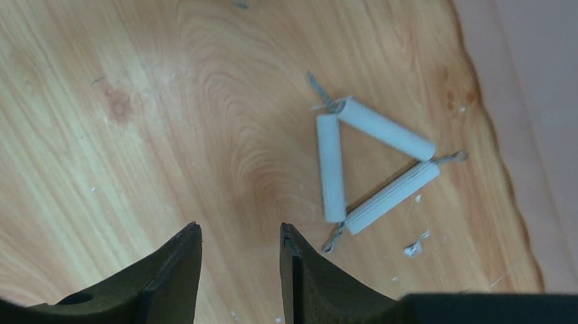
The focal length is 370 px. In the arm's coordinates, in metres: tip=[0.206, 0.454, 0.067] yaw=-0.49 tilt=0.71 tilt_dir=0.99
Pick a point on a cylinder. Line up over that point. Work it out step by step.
Cylinder: at (357, 115)
Where the gripper would land: (237, 207)
Offset right in the picture ≈ 0.056 m
Offset up in the picture ≈ 0.047 m
Picture right, in the arm's axes = (cos(yaw), sin(yaw)) = (cos(-0.49), sin(-0.49)) = (0.882, -0.471)
Picture up, in the arm's axes = (-sin(yaw), cos(yaw)) = (0.471, 0.882)
Move = offset right × picture right + offset up × picture up = 0.056 × (0.882, -0.471) + 0.047 × (0.471, 0.882) = (0.072, 0.015) m
New position = tip + move = (0.206, 0.454) + (0.072, 0.015) = (0.278, 0.469) m
Distance to move = √(0.072² + 0.015²) = 0.074 m
Lined up before moving (within 0.02 m)? 0.074 ≥ 0.02, so no
